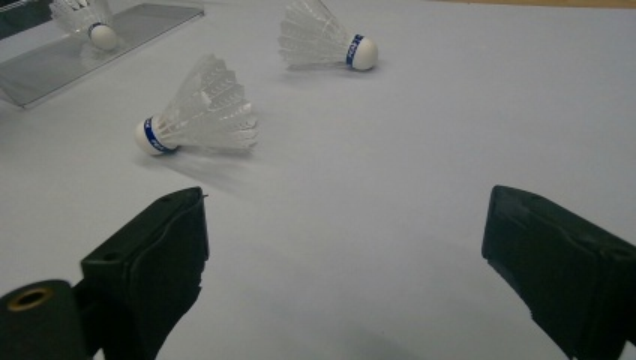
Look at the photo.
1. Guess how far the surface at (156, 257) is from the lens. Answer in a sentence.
From the viewpoint of this photo, the surface at (156, 257) is 2.6 in away.
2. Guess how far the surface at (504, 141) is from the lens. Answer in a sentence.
From the viewpoint of this photo, the surface at (504, 141) is 8.0 in away.
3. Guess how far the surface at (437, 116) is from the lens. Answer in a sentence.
From the viewpoint of this photo, the surface at (437, 116) is 9.0 in away.
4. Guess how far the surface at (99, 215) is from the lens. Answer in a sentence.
From the viewpoint of this photo, the surface at (99, 215) is 7.8 in away.
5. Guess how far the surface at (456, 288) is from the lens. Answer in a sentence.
From the viewpoint of this photo, the surface at (456, 288) is 5.6 in away.
